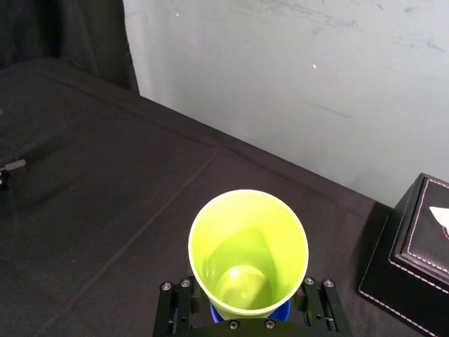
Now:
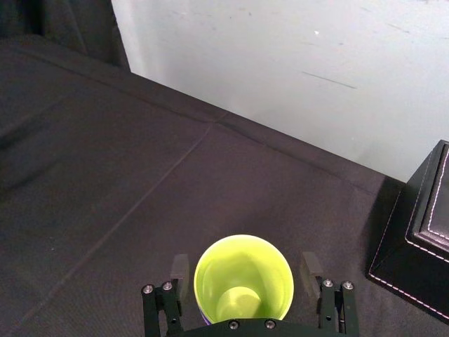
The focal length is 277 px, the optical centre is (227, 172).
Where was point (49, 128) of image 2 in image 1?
[67, 147]
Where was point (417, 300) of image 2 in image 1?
[400, 315]
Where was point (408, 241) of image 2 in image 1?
[391, 262]
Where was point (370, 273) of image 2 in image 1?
[359, 290]
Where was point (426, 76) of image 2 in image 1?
[412, 110]
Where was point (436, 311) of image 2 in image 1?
[417, 325]
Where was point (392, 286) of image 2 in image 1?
[379, 302]
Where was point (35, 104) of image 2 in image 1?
[54, 124]
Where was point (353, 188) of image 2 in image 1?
[346, 212]
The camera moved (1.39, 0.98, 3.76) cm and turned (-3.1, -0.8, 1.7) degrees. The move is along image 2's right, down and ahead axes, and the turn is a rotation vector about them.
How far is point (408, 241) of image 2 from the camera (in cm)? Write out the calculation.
In image 1: (391, 262)
Lens distortion: small
Corrected for the turn = (391, 262) rotated by (3.1, 0.8, -1.7) degrees = (396, 241)
Shift in x = 396 - 408 = -12 px
Pixels from centre = 396 - 227 = 169 px
Depth = (focal length × move right - pixels from centre × move ahead) / shift = (277 × 1.39 - 169 × 3.76) / (-12) = (385.03 - 635.44) / (-12) = -250.41 / (-12) = 20.9 cm
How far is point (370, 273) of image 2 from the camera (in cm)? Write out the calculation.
In image 1: (359, 290)
Lens distortion: small
Corrected for the turn = (359, 290) rotated by (3.1, 0.8, -1.7) degrees = (364, 269)
Shift in x = 364 - 370 = -6 px, too small to triangulate
Depth by eye ≈ 27.1 cm
